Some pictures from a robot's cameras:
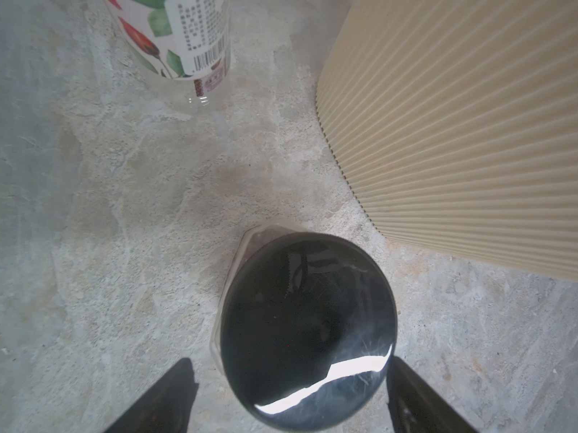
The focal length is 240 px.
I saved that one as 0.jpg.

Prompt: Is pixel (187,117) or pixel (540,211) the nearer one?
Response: pixel (540,211)

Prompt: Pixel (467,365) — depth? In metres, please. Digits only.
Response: 0.264

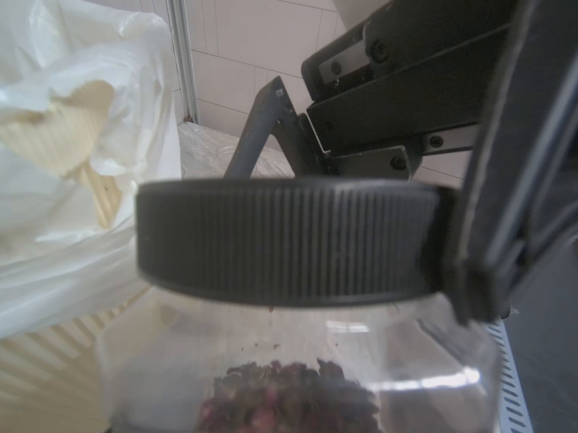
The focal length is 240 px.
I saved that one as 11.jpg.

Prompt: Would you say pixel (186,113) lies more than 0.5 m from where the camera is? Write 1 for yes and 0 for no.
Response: 1

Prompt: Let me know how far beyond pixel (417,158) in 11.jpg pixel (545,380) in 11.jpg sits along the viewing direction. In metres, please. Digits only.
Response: 0.195

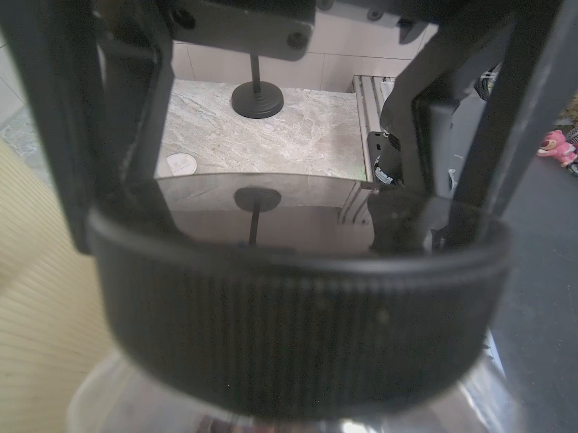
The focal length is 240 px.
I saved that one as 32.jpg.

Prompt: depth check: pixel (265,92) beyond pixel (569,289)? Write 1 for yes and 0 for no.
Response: 1

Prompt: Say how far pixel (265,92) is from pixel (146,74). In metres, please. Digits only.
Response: 0.513

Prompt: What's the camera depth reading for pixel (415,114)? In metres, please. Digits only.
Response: 0.087

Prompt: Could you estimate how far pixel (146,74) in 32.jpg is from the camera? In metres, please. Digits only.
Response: 0.079

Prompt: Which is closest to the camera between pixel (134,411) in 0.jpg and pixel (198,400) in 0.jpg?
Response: pixel (134,411) in 0.jpg

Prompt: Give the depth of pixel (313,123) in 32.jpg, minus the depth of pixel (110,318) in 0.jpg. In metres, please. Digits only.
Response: 0.334

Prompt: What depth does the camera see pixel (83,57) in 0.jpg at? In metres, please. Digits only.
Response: 0.188

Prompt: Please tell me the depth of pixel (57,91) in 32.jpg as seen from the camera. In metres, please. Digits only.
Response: 0.053

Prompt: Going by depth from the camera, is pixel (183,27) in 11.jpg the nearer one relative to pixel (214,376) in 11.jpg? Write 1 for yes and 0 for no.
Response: 0

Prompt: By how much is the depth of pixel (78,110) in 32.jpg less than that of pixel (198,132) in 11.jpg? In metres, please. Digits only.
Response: 0.651

